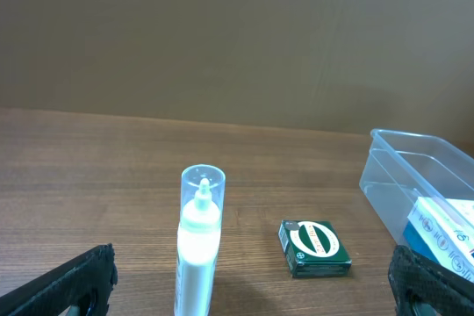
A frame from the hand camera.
Question: would the container at (435, 175) travel farther from the camera or closer to it on its way to the green box at (317, 255)?
Answer: closer

Question: Compared with the green box at (317, 255), is the container at (435, 175) on the right or the left in the picture?
Answer: right

Question: Is the 4 inches opening of the gripper wide enough for the green box at (317, 255)?
Answer: yep

Question: On screen, must the container at (435, 175) move down or up to reach the green box at (317, 255)?
Answer: down

